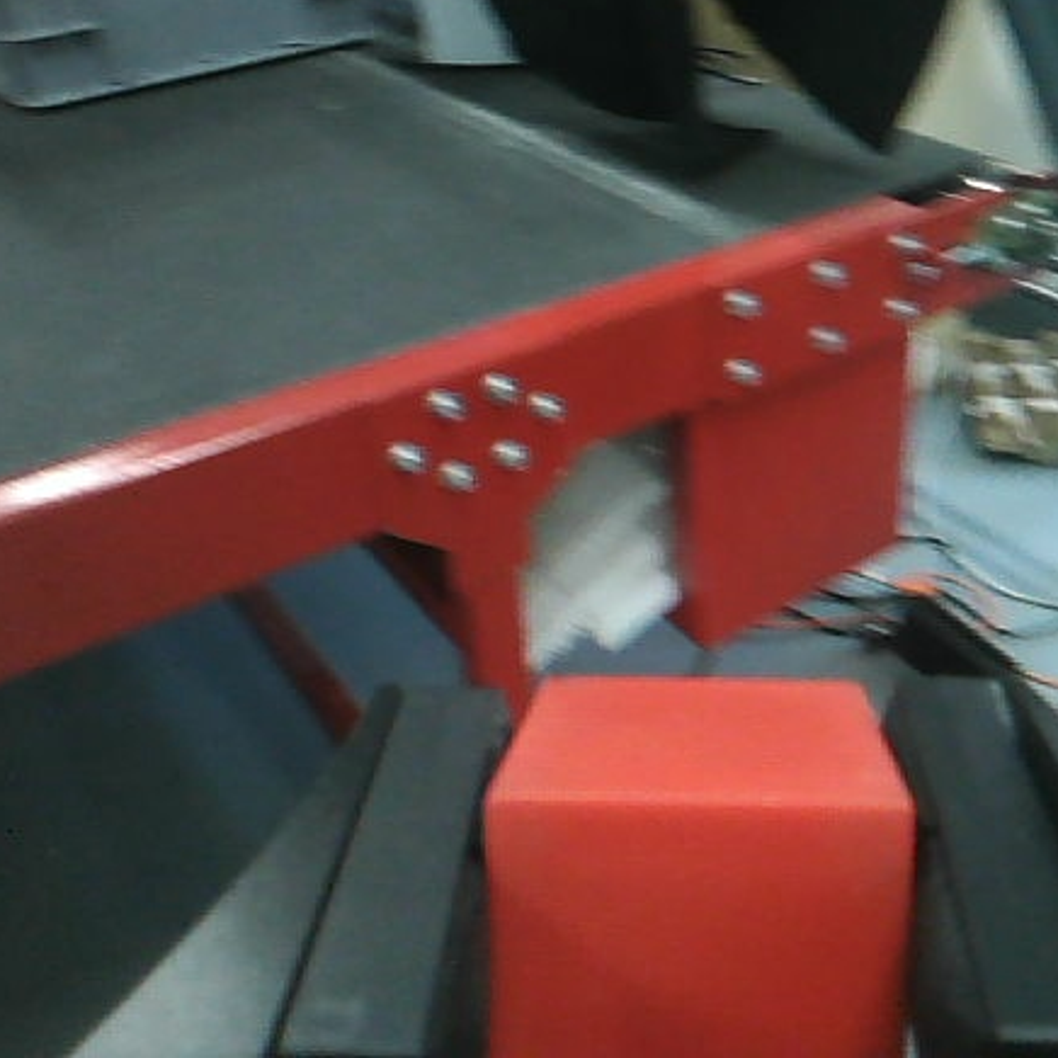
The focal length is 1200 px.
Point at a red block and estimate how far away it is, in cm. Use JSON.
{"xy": [697, 840], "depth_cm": 9.4}
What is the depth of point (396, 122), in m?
1.18
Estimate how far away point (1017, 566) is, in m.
1.86
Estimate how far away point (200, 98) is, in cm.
124.0
